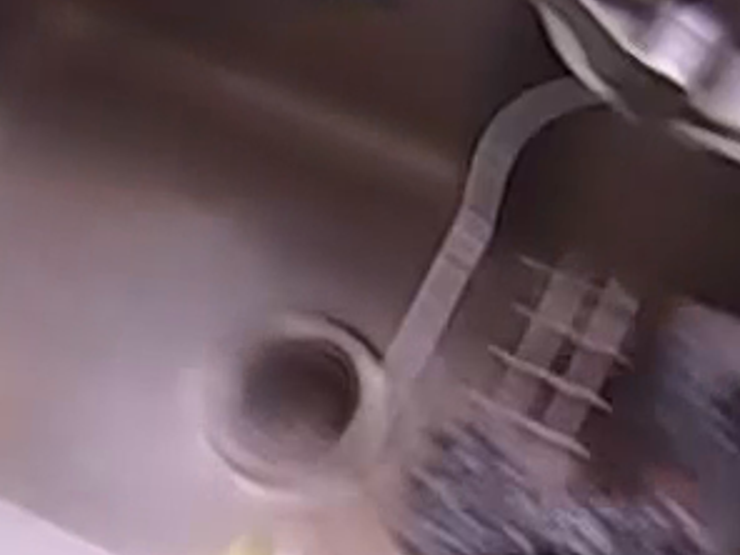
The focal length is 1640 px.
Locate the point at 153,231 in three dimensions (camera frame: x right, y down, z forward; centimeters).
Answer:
(-13.9, -3.0, 104.7)

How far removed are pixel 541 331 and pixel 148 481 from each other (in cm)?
26.7

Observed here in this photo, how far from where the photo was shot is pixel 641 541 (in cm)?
78.6

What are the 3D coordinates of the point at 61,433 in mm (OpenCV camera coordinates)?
(-191, 97, 1004)

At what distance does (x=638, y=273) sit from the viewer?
918mm

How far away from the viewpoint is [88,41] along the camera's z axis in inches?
41.64

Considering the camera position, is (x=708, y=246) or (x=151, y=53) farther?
(x=151, y=53)

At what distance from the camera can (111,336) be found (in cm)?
102.4

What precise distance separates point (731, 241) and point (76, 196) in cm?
42.0

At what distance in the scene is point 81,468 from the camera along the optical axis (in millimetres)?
994

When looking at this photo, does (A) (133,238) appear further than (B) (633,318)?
Yes

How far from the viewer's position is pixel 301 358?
39.62 inches

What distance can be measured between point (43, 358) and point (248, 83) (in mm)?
217

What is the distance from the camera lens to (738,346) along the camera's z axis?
866 millimetres

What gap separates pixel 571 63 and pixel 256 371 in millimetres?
281

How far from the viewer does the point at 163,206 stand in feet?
3.46

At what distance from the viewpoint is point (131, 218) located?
1050mm

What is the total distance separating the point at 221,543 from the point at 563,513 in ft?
0.85

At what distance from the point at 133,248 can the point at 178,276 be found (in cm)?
3.5

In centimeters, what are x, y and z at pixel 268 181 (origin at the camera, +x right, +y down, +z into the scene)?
(-6.5, -6.2, 104.5)
